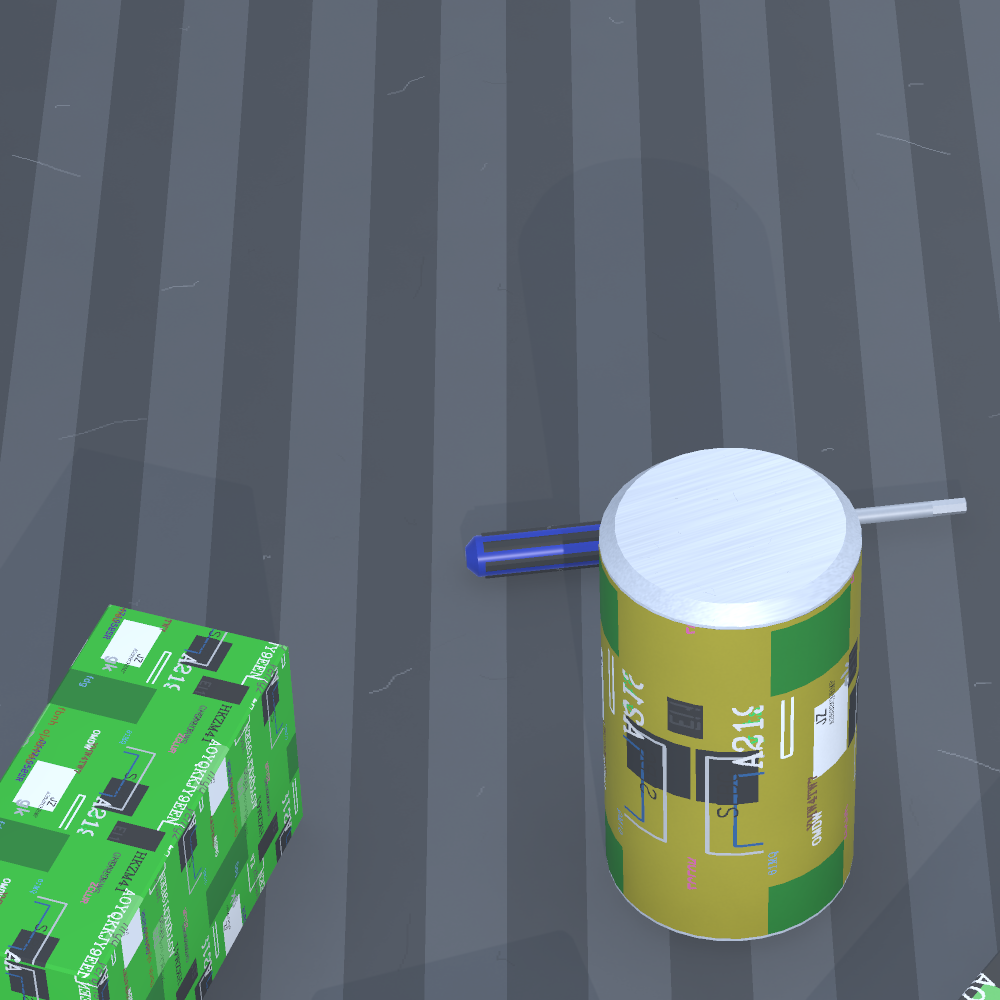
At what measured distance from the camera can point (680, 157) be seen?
4.762ft

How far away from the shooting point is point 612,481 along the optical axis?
4.390 feet

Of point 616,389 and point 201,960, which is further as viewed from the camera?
point 616,389

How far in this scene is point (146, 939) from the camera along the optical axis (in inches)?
44.89

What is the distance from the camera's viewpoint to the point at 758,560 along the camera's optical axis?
113.2 centimetres

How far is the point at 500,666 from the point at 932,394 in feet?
0.561

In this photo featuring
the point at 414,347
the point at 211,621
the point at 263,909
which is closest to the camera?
the point at 263,909

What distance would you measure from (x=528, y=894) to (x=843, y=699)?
11.2 centimetres

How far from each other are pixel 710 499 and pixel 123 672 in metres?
0.163

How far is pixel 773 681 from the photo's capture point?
1135 mm

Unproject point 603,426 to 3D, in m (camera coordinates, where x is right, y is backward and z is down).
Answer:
(0.031, -1.356, -0.022)

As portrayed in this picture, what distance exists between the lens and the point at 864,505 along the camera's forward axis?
1.327 metres

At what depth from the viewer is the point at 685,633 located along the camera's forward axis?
1125 mm

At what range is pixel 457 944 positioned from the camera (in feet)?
3.952

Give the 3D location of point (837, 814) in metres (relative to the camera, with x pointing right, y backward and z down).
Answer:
(0.088, -1.185, 0.082)

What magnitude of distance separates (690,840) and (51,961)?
17.1 cm

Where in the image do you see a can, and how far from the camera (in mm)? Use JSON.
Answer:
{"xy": [730, 691], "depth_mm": 1135}

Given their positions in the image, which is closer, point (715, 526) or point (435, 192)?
point (715, 526)
